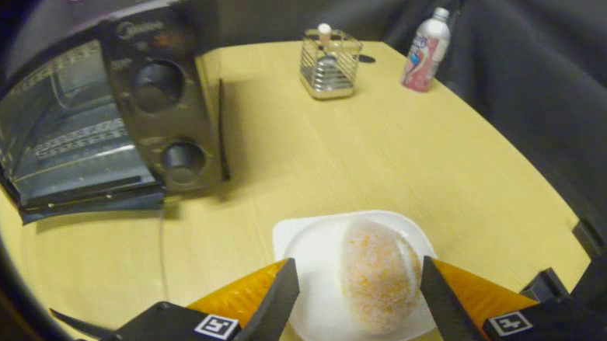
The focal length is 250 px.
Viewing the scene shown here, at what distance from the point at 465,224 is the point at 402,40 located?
670 millimetres

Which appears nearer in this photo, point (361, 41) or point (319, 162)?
point (319, 162)

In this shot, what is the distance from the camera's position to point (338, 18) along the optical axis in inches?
21.43

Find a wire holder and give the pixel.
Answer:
(327,66)

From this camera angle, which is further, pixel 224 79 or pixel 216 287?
pixel 224 79

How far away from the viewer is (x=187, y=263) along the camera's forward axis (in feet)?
0.65

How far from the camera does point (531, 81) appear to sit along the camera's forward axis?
47.2 cm

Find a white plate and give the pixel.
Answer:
(316, 248)

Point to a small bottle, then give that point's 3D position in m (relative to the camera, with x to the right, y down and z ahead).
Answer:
[427,50], at (0.213, -0.257, 0.378)

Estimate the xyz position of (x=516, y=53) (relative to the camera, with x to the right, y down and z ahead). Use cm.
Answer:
(60.6, -41.4, 47.9)

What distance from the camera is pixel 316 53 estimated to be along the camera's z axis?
1.098ft

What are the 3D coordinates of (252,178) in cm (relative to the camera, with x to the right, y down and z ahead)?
(-5.5, 1.0, 27.0)

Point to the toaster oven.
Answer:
(111, 108)

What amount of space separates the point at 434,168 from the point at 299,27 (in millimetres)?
516

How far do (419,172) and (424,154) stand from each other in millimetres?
43

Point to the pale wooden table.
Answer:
(359,147)

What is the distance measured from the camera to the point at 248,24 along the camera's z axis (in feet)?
1.66

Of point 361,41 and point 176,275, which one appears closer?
point 176,275

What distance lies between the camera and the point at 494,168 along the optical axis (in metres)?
0.31

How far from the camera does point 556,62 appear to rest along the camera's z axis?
370 mm

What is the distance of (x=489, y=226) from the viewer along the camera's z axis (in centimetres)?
23.6

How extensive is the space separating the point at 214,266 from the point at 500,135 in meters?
0.51
